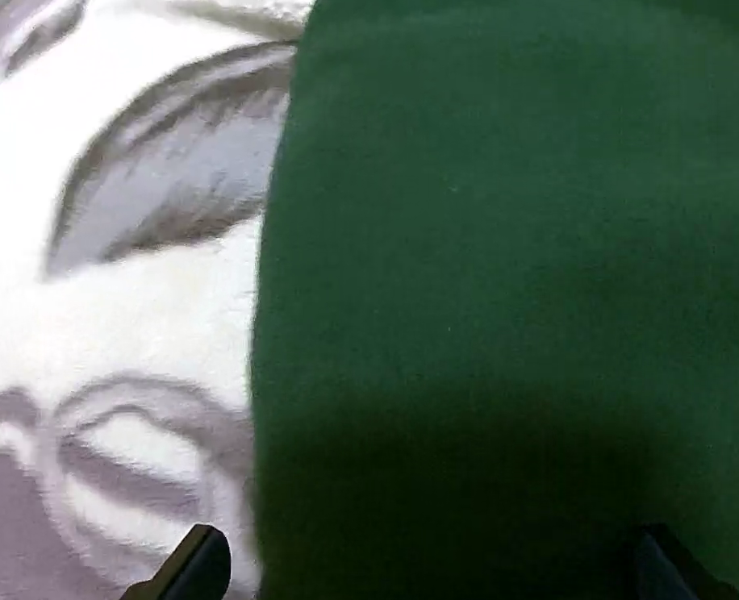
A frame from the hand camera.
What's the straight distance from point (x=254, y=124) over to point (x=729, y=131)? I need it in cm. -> Around 19.7 cm
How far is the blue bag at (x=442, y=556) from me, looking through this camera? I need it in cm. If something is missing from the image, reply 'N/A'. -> N/A
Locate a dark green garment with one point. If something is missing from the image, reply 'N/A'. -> (x=584, y=239)
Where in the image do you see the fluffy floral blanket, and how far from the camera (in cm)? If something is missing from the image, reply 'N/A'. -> (x=18, y=288), 22.1 cm
